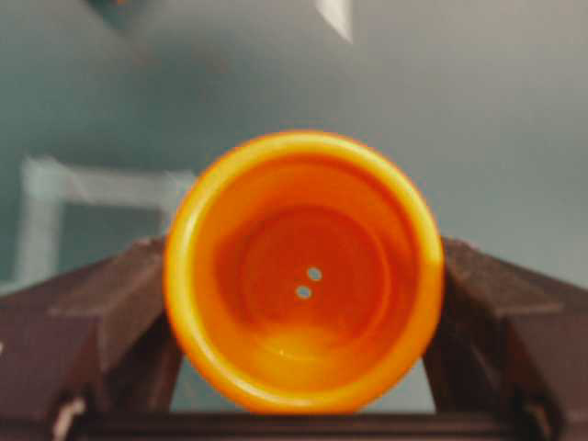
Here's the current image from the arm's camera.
Camera distance of pixel (192,73), in centimetres? Answer: approx. 24.4 cm
How far back from the lens is pixel (306,123), in centimetres? Answer: approx. 24.7 cm
Pixel (98,108) is how far from pixel (582,310), in centimetres? Answer: approx. 20.2 cm
Check if pixel (177,292) is closer to camera than pixel (98,108). Return a boolean. Answer: true
